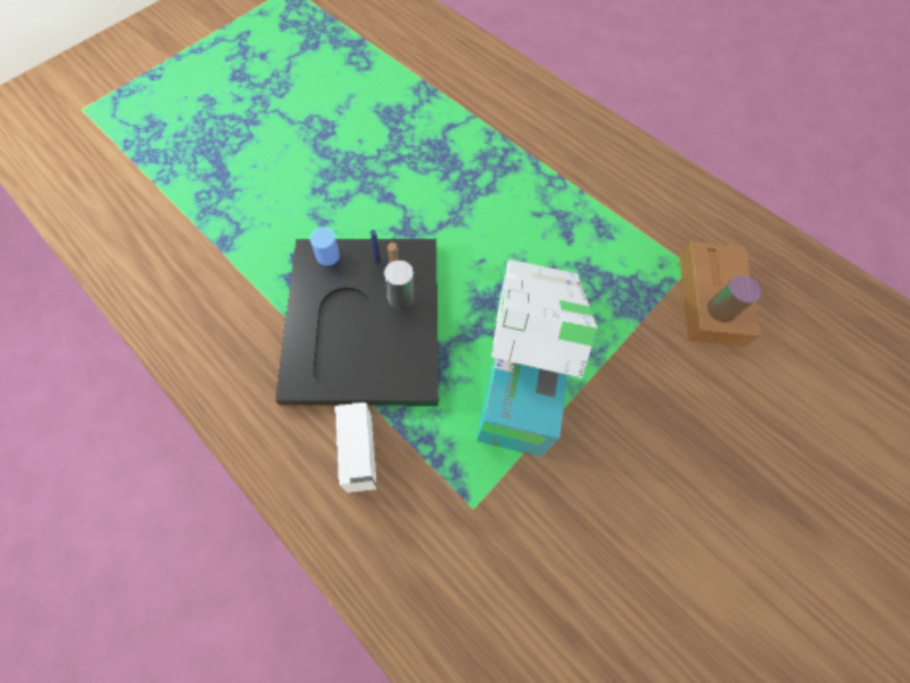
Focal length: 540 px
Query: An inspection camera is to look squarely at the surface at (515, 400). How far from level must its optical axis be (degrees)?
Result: 90°
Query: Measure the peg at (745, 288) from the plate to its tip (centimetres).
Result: 4 centimetres
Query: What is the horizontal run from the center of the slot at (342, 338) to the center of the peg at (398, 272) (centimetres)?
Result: 7 centimetres
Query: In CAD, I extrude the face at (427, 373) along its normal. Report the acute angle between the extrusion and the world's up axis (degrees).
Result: 0°
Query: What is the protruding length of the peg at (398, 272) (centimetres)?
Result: 5 centimetres
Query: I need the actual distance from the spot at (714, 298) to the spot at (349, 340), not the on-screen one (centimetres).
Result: 34 centimetres
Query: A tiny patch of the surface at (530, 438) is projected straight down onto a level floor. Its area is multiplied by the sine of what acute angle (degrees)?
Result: 1°
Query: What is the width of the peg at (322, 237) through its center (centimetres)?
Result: 2 centimetres
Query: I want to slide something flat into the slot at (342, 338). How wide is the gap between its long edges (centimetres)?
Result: 5 centimetres
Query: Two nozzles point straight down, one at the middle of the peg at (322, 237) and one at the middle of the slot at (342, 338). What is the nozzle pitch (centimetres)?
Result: 9 centimetres
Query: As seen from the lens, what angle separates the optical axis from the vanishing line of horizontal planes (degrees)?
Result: 67°
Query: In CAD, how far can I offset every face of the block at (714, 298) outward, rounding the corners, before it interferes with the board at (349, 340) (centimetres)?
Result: 24 centimetres
